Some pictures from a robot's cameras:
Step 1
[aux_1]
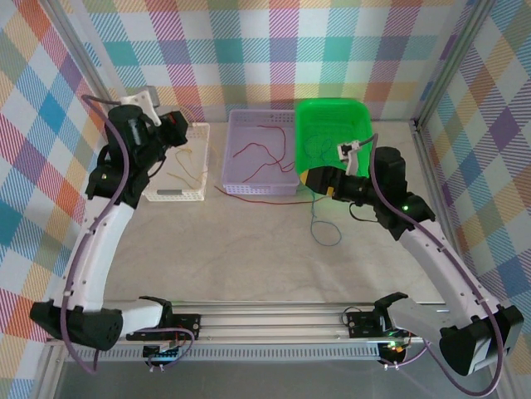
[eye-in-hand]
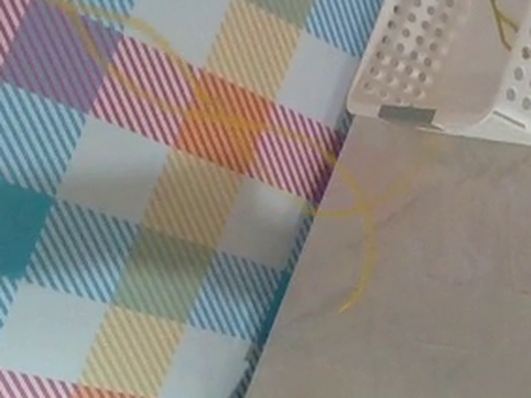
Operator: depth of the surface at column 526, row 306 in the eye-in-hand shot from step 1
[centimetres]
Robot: 48.7 cm
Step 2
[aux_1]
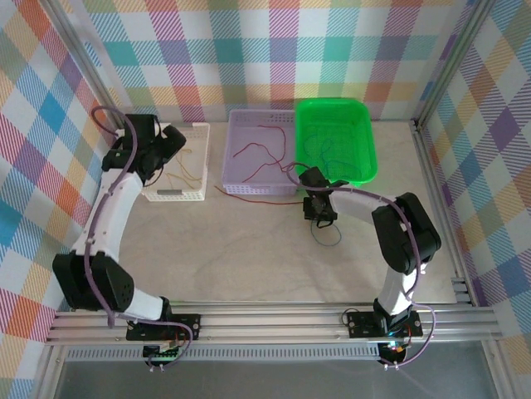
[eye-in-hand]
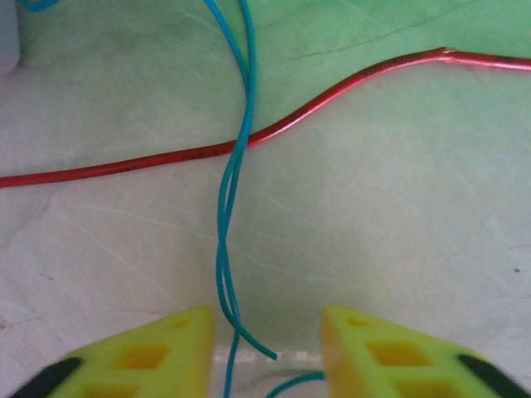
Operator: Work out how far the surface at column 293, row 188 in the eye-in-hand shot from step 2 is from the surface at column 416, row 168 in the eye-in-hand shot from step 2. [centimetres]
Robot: 3.6 cm
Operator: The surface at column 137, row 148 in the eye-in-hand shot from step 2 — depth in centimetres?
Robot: 9.6 cm
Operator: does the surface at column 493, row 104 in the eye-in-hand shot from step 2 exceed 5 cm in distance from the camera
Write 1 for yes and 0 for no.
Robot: 1
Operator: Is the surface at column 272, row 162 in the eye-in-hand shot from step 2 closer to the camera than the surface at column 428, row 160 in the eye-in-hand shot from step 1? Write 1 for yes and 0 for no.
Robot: 1
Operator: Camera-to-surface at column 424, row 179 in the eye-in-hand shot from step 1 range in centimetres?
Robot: 64.6 cm
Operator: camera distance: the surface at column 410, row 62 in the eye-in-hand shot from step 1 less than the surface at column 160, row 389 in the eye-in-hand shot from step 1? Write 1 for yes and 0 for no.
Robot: 1
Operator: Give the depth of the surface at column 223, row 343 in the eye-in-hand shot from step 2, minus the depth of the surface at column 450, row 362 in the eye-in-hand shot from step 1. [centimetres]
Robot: -43.5 cm
